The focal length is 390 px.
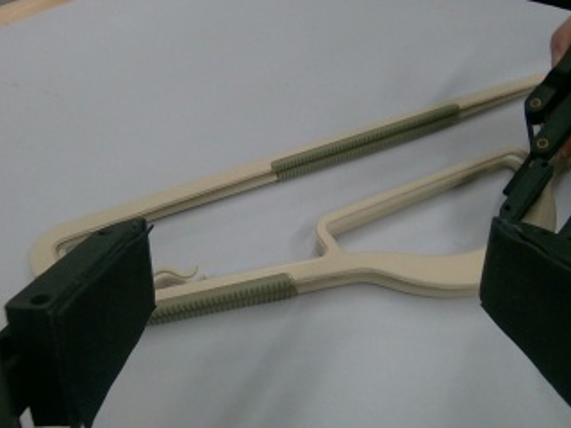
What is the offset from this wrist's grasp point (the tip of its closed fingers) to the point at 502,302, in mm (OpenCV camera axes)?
(42, 13, -25)

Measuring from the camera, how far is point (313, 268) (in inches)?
7.62

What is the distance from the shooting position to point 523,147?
0.273 m

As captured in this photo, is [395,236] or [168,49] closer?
[395,236]

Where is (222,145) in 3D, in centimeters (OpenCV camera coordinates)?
(-4.3, -4.6, 25.9)

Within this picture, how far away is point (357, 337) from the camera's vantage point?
17.8cm

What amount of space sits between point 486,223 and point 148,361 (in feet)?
0.640

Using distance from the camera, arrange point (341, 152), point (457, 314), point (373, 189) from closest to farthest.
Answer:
point (457, 314), point (373, 189), point (341, 152)

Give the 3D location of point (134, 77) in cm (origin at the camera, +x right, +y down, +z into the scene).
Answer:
(-12.1, -10.9, 30.6)

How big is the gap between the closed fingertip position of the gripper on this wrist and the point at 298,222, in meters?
0.108

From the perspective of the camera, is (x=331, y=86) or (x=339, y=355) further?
(x=331, y=86)

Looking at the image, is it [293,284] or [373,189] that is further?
[373,189]

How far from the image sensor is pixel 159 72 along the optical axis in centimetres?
31.3

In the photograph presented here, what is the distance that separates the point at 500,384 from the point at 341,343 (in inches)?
2.74

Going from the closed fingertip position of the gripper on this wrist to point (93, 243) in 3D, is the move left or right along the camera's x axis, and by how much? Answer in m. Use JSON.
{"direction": "left", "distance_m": 0.048}

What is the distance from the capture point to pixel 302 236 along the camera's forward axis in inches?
8.45

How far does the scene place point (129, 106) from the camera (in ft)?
0.925

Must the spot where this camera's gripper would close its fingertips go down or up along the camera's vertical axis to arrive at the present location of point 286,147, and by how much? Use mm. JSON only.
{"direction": "up", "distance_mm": 53}

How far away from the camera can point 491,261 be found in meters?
0.091

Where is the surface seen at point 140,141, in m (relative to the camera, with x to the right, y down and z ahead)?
(-0.098, -0.049, 0.258)

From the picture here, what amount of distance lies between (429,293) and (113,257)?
0.161 m

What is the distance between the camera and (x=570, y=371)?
2.82 inches

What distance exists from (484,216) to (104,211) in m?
0.221

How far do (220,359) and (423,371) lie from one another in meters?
0.089

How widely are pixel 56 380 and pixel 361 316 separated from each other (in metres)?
0.146

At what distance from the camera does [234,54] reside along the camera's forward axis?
0.336 meters

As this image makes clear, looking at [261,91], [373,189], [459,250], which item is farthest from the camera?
[261,91]
